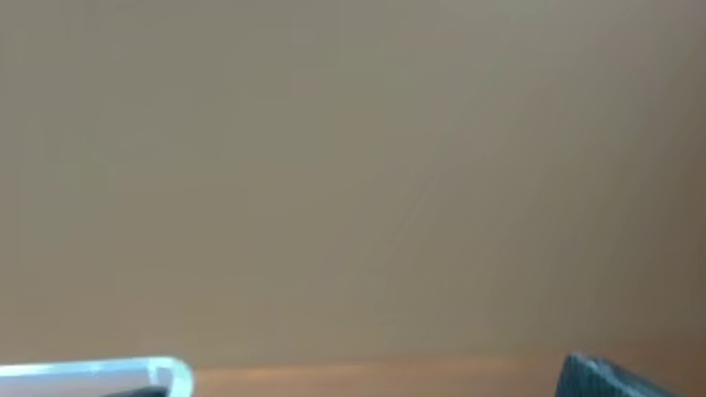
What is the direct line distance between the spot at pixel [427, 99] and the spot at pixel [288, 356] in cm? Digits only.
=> 28.7
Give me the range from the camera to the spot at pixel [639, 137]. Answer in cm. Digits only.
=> 60.6
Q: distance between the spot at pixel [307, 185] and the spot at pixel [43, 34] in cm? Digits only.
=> 26.9
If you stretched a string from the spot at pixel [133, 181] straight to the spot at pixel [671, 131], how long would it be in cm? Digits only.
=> 46.3
